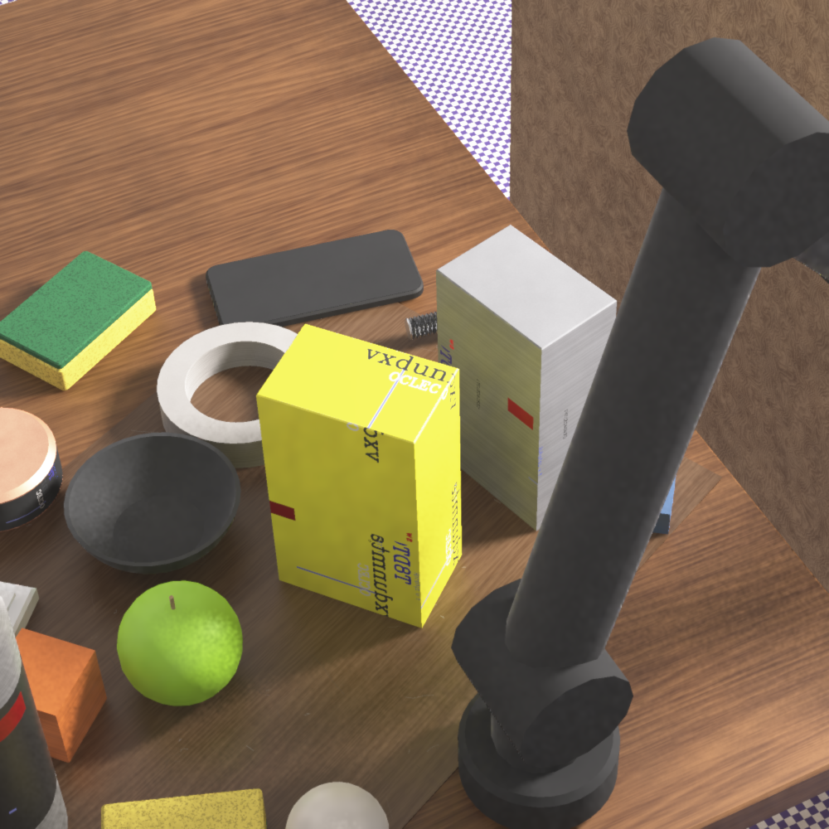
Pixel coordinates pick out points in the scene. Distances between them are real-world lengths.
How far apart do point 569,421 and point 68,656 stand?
329 millimetres

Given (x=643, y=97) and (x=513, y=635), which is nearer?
(x=643, y=97)

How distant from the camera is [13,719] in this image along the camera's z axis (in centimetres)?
98.1

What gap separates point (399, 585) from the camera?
115.7cm

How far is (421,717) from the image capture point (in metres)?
1.14

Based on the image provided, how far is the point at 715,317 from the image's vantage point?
0.86m

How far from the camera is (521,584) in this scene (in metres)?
1.00

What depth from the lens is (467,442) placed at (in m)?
1.24

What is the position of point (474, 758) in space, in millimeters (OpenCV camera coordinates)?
(33, 190, 1074)

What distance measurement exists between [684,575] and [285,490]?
0.847 feet

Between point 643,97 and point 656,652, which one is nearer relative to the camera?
point 643,97

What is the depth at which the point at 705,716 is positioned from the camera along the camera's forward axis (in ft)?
3.71

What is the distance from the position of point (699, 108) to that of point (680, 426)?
0.530 feet

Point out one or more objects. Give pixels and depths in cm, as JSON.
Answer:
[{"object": "phone", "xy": [316, 280], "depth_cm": 138.3}, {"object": "bowl", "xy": [152, 501], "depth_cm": 124.9}]

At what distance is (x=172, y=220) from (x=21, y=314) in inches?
6.22

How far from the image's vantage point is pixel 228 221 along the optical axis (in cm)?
144.3

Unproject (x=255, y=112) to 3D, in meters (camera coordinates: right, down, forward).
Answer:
(-0.126, -0.239, 1.533)

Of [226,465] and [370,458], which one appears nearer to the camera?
[370,458]
